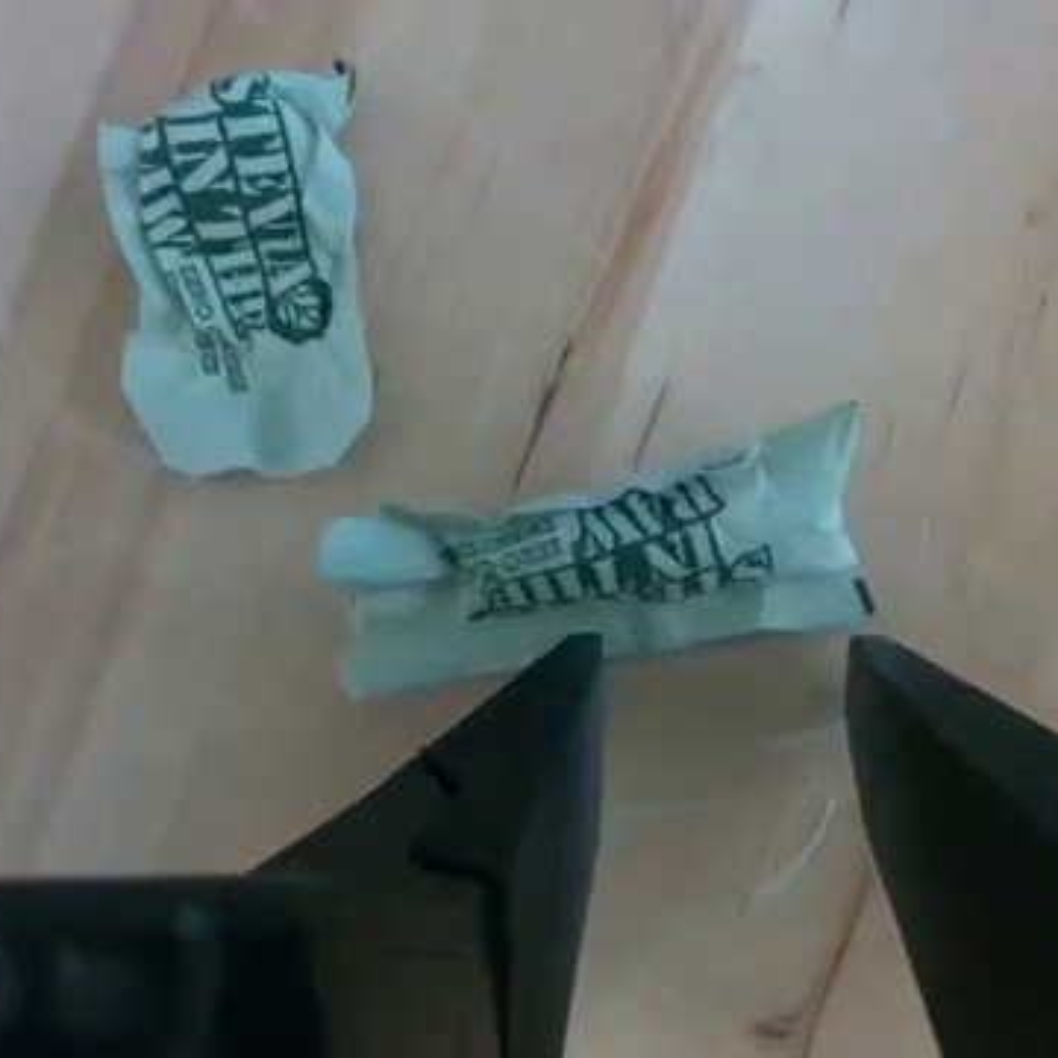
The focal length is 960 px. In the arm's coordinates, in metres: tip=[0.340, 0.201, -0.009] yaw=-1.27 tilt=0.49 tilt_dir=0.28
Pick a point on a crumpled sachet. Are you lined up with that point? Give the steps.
Crumpled sachet: at (601, 553)
Spot straight below the gripper: (750, 685)
Gap right in the image ≈ -0.017 m
Gap up in the image ≈ 0.014 m
Image right, in the arm's axes = (cos(yaw), sin(yaw)) = (cos(-1.27), sin(-1.27)) = (0.296, -0.955)
Image up, in the arm's axes = (-sin(yaw), cos(yaw)) = (0.955, 0.296)
Move = gap right * image right + gap up * image up = -0.017 * (0.296, -0.955) + 0.014 * (0.955, 0.296) = (0.008, 0.020) m
New position = tip + move = (0.340, 0.201) + (0.008, 0.020) = (0.348, 0.221) m
Distance to move = sqrt(0.008^2 + 0.020^2) = 0.022 m
Lined up (within 0.02 m)? 0.022 >= 0.02, so no
